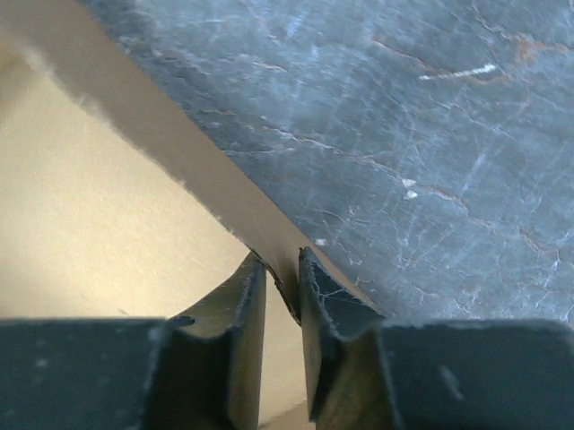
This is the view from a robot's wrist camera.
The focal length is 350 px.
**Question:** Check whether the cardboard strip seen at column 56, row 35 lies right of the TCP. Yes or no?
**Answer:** no

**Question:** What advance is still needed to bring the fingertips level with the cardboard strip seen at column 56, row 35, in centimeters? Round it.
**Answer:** 6

